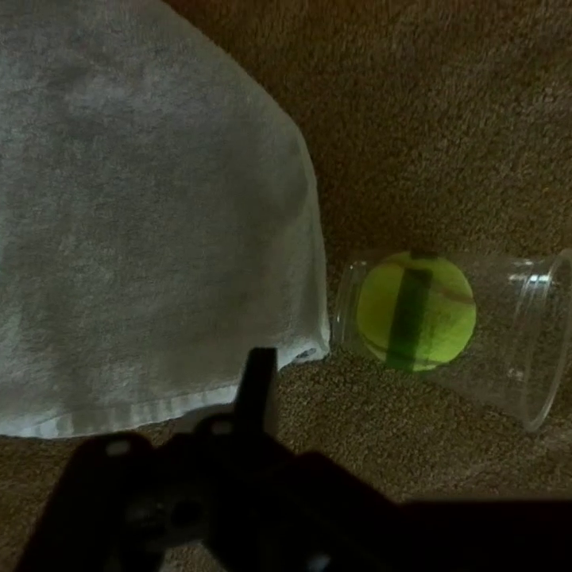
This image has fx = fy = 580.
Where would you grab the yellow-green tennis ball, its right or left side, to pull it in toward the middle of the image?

left

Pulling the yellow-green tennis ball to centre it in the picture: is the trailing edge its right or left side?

right

